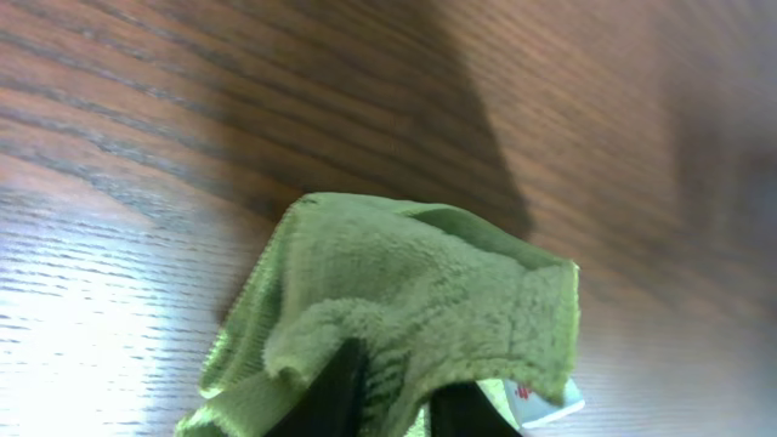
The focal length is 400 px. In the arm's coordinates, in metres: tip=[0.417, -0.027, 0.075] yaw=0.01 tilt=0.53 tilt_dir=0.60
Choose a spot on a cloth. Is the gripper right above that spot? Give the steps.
Cloth: pixel (333, 284)
Where the gripper would land: (303, 265)
Error right in the picture ≈ -0.001 m
Error up in the picture ≈ 0.006 m (measured in the arm's xy plane; from this camera angle, the point appears below the landing spot)
Picture right, in the arm's axes = (cos(yaw), sin(yaw)) = (cos(0.01), sin(0.01)) = (1.000, 0.010)
Picture up, in the arm's axes = (-sin(yaw), cos(yaw)) = (-0.010, 1.000)
Move = error right × picture right + error up × picture up = -0.001 × (1.000, 0.010) + 0.006 × (-0.010, 1.000) = (-0.001, 0.006) m
Goal = tip + move = (0.417, -0.027) + (-0.001, 0.006) = (0.416, -0.021) m
Length of the move = √((-0.001)² + 0.006²) = 0.006 m
Lined up (within 0.02 m)? 0.006 < 0.02, so yes
